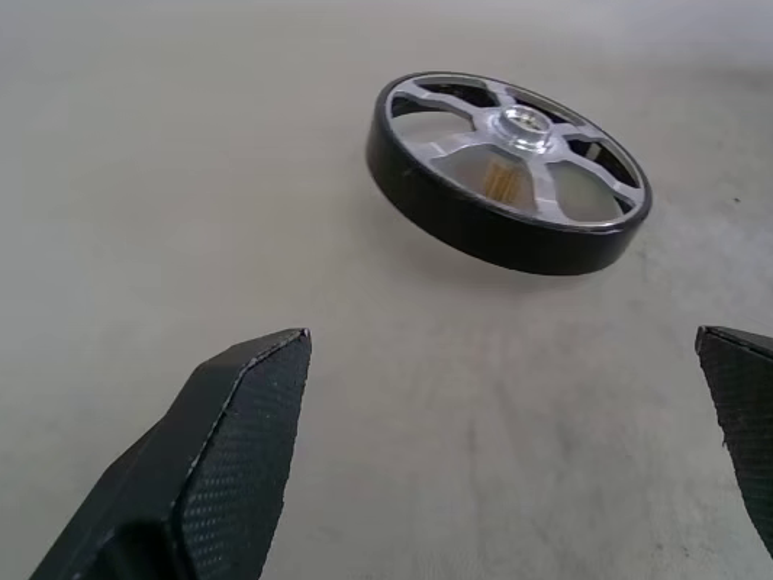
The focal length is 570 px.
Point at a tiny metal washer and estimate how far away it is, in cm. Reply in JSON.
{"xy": [512, 226], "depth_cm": 13.0}
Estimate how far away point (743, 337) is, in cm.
8.8
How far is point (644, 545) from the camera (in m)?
0.115
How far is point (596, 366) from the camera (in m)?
0.143
